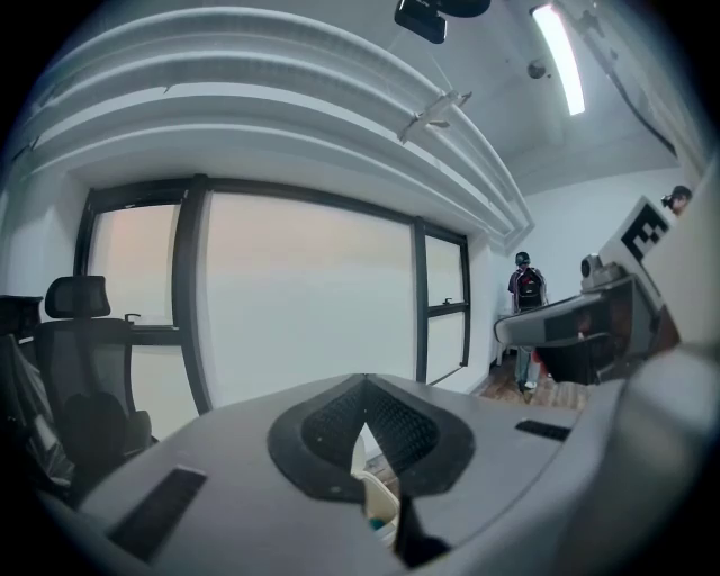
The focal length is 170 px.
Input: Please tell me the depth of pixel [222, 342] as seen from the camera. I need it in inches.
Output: 31.2
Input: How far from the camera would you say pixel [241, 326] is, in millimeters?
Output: 857
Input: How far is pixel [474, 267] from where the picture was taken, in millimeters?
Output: 1977
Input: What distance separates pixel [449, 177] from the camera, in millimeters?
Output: 1210
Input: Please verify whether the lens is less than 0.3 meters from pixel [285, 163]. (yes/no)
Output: No.
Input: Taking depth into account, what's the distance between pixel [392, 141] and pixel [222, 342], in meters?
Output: 1.613
